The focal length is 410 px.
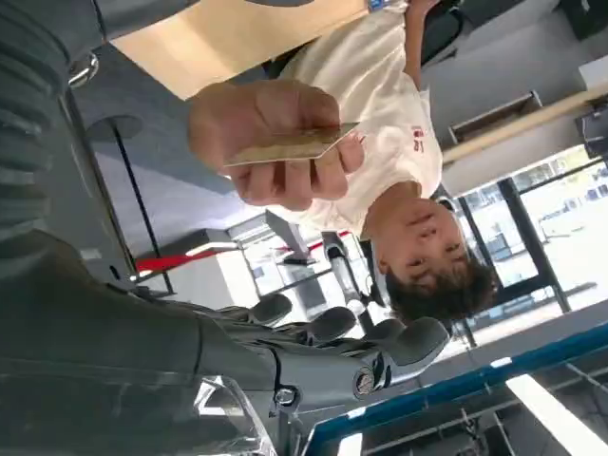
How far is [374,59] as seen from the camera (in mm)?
853

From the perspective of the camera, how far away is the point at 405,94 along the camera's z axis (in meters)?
0.90

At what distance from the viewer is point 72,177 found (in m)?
1.30

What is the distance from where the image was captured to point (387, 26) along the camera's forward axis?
85.1cm

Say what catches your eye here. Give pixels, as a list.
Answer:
- card [290, 144]

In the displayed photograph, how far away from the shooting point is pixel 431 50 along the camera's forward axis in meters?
1.20

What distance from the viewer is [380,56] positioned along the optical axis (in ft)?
2.81

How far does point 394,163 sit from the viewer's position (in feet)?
2.92
